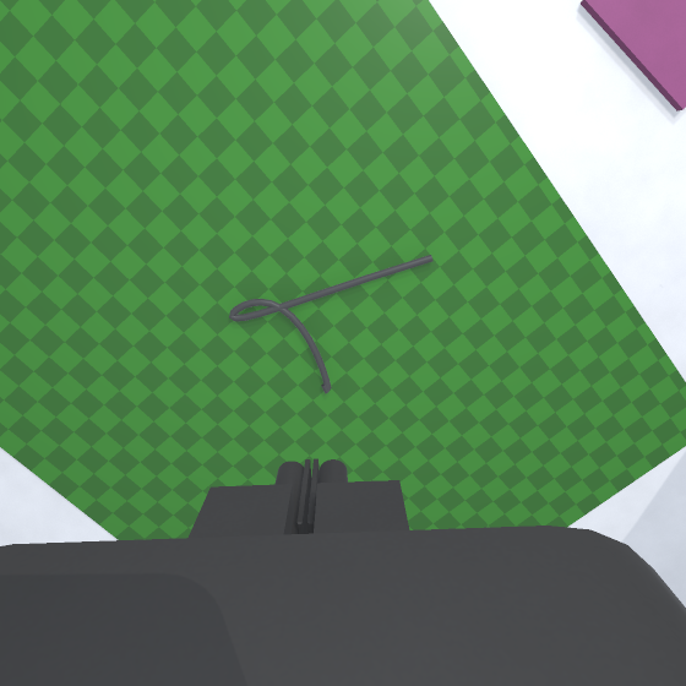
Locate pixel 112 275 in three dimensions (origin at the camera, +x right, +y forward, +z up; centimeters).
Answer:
(-15.8, 32.5, 4.6)

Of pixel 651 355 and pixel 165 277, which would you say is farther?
pixel 651 355

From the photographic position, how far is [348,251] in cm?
32.8

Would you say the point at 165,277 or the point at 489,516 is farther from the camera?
the point at 489,516

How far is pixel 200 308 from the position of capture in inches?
13.18

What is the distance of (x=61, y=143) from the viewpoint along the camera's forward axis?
0.299 metres

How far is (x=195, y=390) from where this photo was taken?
35.3cm

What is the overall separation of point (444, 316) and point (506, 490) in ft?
0.528

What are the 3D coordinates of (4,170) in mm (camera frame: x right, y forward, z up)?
(-215, 302, 109)

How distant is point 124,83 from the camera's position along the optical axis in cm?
29.1

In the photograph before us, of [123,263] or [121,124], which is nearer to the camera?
[121,124]

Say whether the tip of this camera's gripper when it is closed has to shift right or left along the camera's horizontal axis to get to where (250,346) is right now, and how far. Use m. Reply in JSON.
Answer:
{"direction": "left", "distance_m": 0.060}

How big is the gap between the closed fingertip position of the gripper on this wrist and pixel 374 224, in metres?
0.235

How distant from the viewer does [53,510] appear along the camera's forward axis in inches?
14.97

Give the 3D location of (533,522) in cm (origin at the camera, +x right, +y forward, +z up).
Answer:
(16.1, 40.3, -15.2)

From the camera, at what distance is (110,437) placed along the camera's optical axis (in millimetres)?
361

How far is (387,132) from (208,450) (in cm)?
26.3

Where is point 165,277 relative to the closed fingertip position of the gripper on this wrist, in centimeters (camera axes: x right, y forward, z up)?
(-11.4, 20.7, 8.0)

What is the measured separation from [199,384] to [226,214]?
4.89 inches

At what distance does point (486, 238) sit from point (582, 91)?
107 mm

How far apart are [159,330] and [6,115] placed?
0.158 metres

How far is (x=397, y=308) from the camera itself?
0.342 meters

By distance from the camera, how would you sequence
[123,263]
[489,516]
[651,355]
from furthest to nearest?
[489,516], [651,355], [123,263]

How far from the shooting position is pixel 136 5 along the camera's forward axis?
0.916ft

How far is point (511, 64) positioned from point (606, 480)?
0.325 m

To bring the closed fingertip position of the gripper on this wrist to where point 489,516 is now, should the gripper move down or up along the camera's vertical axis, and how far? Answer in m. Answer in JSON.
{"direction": "down", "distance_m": 0.110}

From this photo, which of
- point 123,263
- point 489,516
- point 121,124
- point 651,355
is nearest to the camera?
point 121,124
